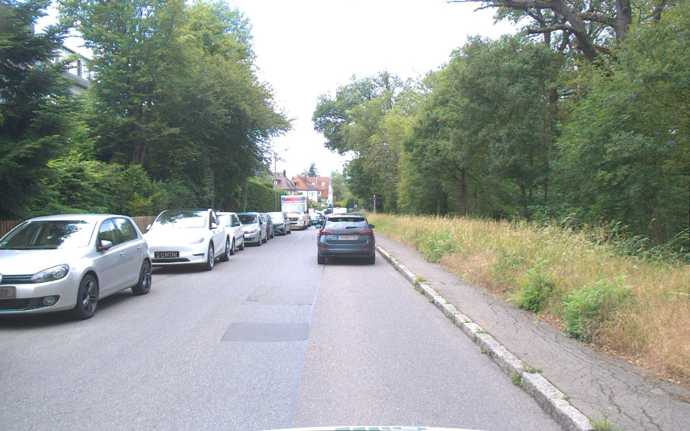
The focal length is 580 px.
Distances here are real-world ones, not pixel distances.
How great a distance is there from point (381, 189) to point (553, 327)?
60188 mm

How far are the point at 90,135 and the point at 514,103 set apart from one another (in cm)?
1632

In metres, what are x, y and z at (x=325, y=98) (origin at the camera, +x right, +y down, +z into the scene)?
(-3.41, -14.39, 77.47)

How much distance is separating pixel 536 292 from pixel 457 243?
7174mm

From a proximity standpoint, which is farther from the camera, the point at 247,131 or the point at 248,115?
the point at 247,131

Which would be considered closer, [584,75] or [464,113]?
[584,75]

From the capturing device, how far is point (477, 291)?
10565 mm

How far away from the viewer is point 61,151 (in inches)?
482

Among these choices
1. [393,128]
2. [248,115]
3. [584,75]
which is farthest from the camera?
[393,128]

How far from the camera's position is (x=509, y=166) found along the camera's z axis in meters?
21.7

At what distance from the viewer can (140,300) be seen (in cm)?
1018

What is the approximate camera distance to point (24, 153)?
38.1ft

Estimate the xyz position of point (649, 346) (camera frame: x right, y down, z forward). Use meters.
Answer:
(2.97, 1.27, 5.75)

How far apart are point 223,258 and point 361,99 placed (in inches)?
2286

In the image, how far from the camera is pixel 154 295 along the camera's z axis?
10.7 metres

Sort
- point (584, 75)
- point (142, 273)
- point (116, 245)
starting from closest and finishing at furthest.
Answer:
point (116, 245)
point (142, 273)
point (584, 75)

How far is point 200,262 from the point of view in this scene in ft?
48.6

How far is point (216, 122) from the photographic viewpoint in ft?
85.4

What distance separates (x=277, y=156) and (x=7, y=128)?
25.0 metres

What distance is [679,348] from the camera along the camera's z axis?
5331mm

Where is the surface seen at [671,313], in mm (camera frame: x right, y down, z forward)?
(3260, 985, 5897)

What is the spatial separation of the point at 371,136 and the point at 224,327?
194ft

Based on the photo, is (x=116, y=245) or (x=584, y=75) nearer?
(x=116, y=245)
